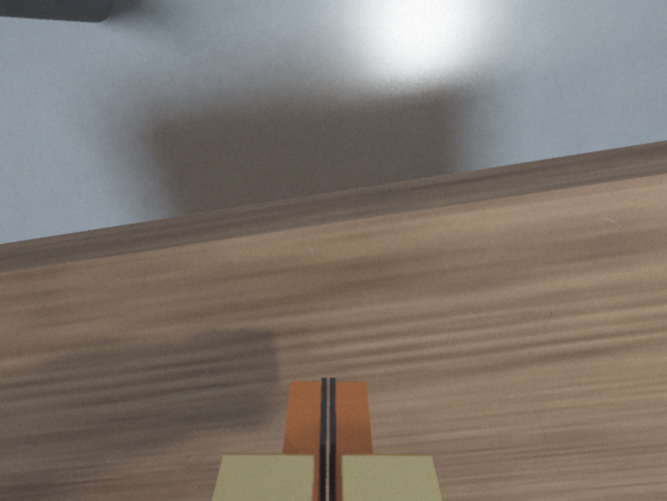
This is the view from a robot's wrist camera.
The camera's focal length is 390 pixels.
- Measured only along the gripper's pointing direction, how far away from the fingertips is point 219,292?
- Approx. 3.0cm
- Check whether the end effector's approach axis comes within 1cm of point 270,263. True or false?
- False
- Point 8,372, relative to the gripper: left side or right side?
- Left
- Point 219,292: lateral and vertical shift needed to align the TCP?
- 3.4cm left, then 1.5cm up
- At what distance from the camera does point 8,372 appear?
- Approx. 13.8cm
